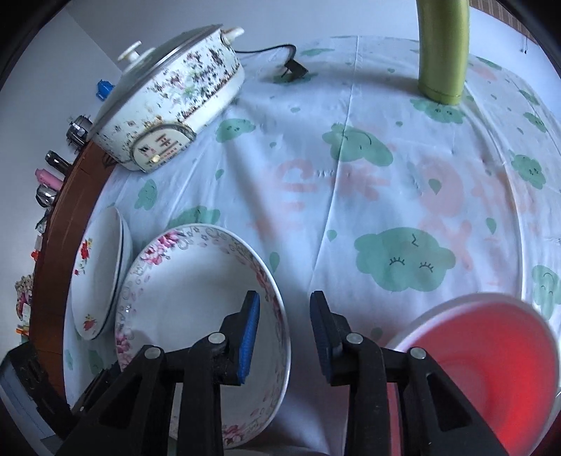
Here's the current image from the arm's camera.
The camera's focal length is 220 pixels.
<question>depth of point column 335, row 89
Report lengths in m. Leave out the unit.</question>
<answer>0.210</answer>
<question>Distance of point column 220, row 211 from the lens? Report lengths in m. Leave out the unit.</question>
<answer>0.191</answer>
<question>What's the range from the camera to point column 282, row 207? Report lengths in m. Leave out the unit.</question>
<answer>0.170</answer>
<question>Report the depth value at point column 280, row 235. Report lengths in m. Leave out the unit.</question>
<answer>0.162</answer>
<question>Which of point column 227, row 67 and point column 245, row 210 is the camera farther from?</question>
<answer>point column 227, row 67</answer>
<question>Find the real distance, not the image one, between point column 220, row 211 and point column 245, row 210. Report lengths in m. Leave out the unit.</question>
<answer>0.027</answer>
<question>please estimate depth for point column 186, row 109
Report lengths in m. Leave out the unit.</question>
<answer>0.211</answer>
